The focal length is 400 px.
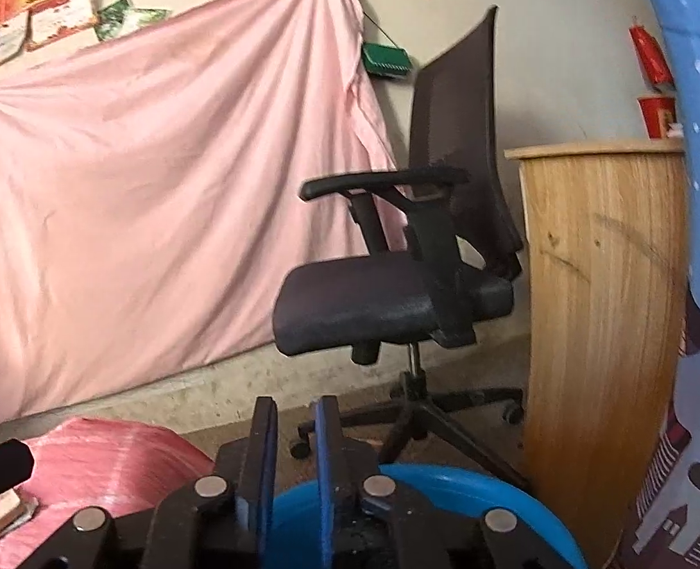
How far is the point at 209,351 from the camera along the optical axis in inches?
45.02

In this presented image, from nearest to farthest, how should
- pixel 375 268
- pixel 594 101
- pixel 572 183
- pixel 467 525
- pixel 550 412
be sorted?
pixel 467 525 → pixel 572 183 → pixel 550 412 → pixel 375 268 → pixel 594 101

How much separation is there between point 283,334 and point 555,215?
468 mm

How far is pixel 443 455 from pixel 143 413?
0.968m

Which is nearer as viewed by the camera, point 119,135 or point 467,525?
point 467,525

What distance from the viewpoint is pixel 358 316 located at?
60.4 cm

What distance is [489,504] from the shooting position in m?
0.272

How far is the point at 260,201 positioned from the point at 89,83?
68.4 cm

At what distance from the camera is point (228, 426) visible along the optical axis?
4.033 ft

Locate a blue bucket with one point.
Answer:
(525, 511)

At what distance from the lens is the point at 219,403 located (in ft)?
4.012

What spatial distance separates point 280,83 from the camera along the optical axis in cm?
106.5

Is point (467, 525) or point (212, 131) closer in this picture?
point (467, 525)

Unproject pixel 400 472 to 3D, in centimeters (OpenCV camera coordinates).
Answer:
(4.8, 16.2, 31.4)

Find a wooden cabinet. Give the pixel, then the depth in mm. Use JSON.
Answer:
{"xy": [600, 301], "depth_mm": 477}

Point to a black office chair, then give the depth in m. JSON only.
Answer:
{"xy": [383, 301], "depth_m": 0.634}

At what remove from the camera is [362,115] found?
1.102 m

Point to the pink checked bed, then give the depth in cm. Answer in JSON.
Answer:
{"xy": [107, 469], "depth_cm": 26.8}

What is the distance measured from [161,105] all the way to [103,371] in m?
0.850

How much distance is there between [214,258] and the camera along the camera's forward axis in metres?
1.092

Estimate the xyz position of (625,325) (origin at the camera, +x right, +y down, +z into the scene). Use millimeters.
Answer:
(377, 47, 437)
